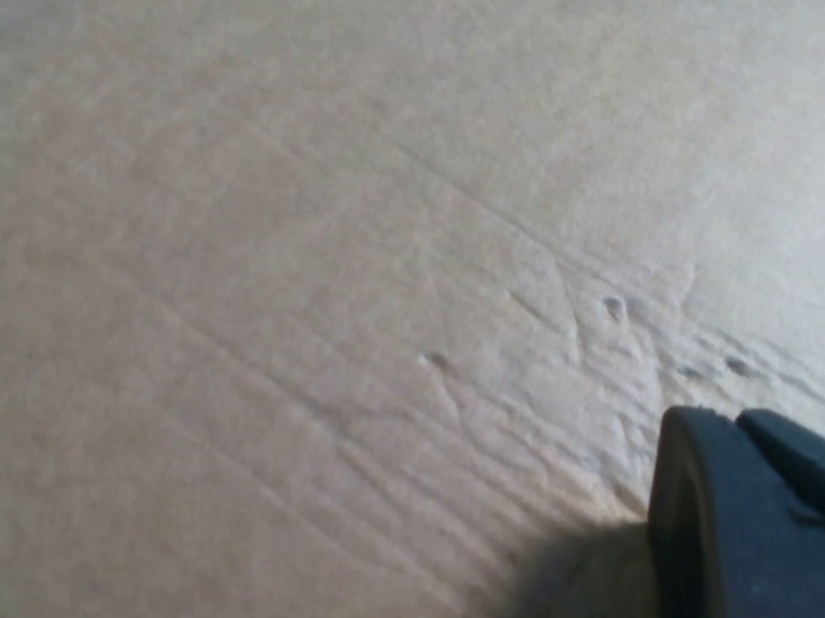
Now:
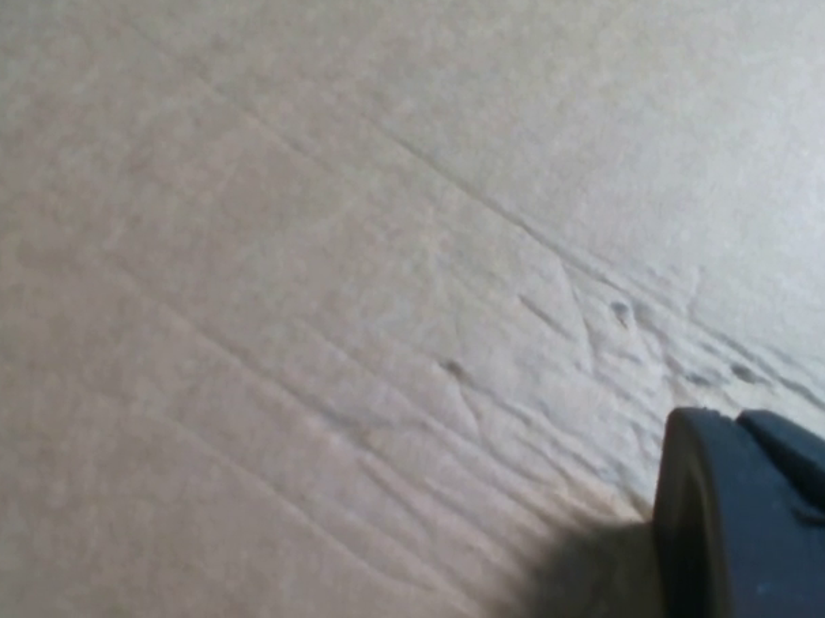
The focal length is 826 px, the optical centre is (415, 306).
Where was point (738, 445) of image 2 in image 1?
on the gripper
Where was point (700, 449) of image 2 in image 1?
on the gripper
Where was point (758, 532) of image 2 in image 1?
on the gripper
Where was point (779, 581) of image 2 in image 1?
on the gripper
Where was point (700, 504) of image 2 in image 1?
on the gripper
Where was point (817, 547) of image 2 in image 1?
on the gripper
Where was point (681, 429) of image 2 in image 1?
on the gripper
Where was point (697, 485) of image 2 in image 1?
on the gripper
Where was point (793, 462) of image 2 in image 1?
on the gripper
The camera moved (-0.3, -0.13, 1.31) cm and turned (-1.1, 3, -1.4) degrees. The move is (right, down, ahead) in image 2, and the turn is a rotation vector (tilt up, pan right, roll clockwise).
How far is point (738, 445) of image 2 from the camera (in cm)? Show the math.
In image 1: it moves with the camera, so can't triangulate
Estimated depth ≈ 10.4 cm
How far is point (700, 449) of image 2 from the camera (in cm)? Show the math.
In image 1: it moves with the camera, so can't triangulate
Estimated depth ≈ 9.8 cm
